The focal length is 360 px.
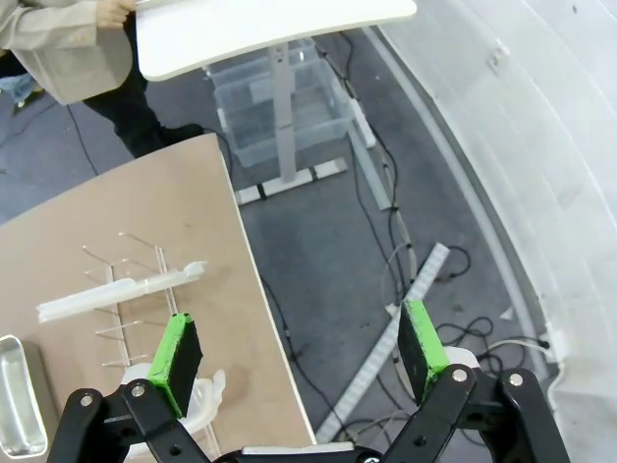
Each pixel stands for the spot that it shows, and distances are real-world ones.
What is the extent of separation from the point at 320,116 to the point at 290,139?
49.9cm

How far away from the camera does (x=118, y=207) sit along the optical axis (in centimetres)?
50.1

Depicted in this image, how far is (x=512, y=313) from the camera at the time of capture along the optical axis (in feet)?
4.322

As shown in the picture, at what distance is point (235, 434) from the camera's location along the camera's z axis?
406 mm

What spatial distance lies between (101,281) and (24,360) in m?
0.179

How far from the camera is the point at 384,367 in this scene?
1242 mm

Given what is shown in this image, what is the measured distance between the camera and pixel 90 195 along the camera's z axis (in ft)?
1.668

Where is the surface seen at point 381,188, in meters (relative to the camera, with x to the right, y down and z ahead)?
(0.300, -0.178, 1.446)

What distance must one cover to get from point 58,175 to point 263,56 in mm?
1186

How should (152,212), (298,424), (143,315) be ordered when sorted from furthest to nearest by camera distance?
(152,212)
(143,315)
(298,424)

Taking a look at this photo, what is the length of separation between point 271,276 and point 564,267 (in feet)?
3.618

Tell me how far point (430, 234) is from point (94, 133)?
5.490 feet

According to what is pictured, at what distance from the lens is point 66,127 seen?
157.2 cm

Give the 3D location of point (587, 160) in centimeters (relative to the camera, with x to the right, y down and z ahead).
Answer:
(83.3, -21.5, 82.7)

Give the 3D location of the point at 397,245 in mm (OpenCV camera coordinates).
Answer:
(353, 54, 1396)

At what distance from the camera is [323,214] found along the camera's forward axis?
4.706 ft

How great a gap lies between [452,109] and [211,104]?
111.3cm

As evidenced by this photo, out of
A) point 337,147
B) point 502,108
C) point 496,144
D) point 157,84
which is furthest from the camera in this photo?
point 157,84

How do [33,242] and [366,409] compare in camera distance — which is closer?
[33,242]

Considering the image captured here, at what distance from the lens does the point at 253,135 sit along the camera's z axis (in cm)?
153.9

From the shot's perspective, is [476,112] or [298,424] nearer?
[298,424]

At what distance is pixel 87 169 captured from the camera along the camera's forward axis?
4.884ft

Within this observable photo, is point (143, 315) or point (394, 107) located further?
point (394, 107)
